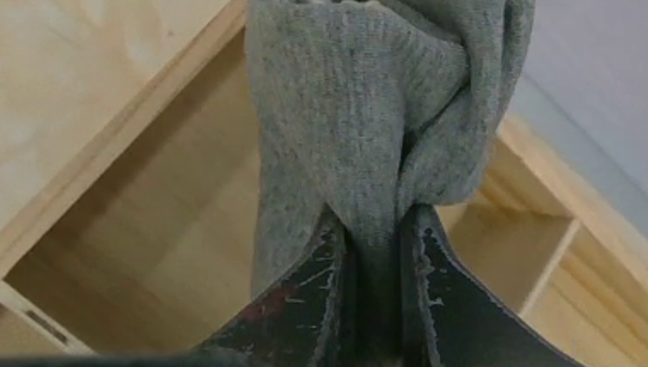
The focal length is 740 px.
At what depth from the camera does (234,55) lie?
0.737 ft

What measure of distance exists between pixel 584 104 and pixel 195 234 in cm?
16.2

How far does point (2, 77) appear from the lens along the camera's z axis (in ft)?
0.67

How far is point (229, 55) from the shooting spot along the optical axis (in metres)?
0.22

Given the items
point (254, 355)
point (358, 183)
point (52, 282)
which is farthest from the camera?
point (52, 282)

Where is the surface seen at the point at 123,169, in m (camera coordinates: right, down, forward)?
(-0.055, -0.004, 0.214)

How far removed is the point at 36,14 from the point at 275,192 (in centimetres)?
10.4

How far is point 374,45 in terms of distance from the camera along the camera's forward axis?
0.12 meters

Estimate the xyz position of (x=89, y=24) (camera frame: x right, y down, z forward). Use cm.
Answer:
(-6.6, -4.5, 21.3)

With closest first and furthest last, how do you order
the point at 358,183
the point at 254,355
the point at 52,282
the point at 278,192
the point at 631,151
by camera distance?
1. the point at 254,355
2. the point at 358,183
3. the point at 278,192
4. the point at 52,282
5. the point at 631,151

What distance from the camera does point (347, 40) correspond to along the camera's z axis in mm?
120

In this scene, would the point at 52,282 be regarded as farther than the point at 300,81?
Yes

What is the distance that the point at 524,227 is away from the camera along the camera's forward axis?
226mm

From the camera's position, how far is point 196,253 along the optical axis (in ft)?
0.72

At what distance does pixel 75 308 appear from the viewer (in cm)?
20.6

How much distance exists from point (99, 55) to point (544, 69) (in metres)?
0.16

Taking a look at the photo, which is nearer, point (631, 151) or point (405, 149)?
point (405, 149)

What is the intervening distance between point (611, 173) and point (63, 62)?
0.22 metres

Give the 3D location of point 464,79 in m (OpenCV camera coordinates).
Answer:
(0.025, -0.019, 0.130)

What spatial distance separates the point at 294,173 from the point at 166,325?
0.09m

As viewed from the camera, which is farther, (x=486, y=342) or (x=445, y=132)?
(x=445, y=132)

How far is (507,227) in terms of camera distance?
233 millimetres
